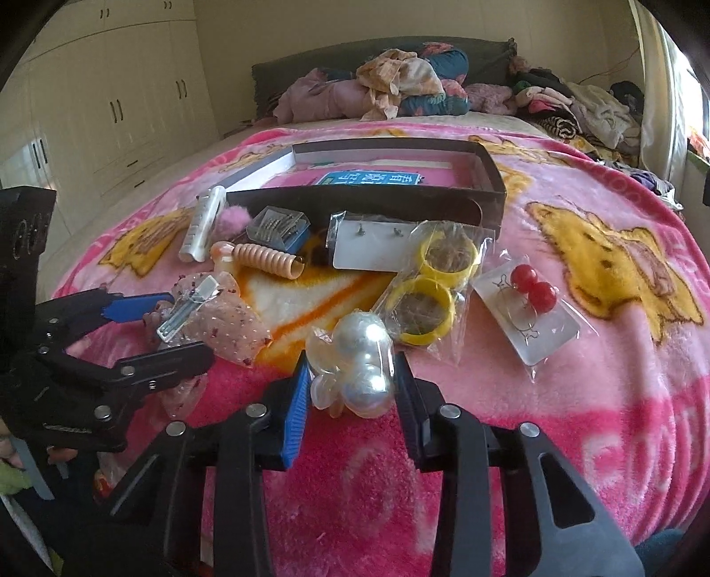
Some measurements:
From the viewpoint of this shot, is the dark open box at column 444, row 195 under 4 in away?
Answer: No
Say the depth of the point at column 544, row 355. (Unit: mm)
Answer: 109 mm
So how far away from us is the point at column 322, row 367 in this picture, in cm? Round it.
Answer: 11 cm
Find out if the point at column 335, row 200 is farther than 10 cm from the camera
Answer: Yes
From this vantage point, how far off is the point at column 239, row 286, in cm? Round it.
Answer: 19 cm
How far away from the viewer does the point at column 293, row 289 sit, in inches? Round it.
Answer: 7 in
